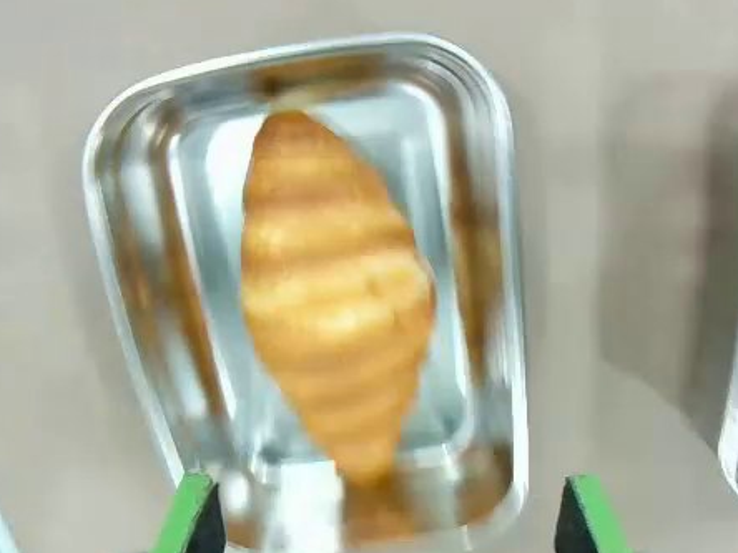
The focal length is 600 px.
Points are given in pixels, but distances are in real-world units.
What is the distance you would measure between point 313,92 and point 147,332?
0.105 m

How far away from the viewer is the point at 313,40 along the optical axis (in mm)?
215

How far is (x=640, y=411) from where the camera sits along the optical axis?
0.263 meters

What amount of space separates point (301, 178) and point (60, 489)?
0.211 metres

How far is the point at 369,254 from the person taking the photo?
0.651ft

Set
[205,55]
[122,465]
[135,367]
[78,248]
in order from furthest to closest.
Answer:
[122,465] > [78,248] > [205,55] > [135,367]

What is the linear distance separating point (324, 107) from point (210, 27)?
0.055m

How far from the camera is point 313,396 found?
21.3 centimetres

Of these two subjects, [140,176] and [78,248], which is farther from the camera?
[78,248]

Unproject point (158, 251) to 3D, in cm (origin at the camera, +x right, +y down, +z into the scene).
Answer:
(-8.0, -1.0, 22.0)

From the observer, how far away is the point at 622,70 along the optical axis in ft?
0.714

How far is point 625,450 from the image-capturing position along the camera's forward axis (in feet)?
0.883

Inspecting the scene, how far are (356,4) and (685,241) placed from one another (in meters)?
0.169

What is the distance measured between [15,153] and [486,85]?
19.4 cm

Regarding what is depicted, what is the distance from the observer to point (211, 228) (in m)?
0.233

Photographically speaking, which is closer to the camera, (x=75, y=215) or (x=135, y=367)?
(x=135, y=367)

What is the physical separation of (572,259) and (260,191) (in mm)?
130

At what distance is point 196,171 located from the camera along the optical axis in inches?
8.88

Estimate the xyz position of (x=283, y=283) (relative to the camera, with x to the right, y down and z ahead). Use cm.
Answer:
(-2.8, 0.2, 19.7)

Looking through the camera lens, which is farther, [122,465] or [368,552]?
[122,465]

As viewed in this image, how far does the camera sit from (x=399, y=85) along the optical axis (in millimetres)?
212

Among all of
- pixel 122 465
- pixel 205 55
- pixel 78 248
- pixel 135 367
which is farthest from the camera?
pixel 122 465

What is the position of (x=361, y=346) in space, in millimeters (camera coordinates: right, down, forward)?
(-3, 23, 202)
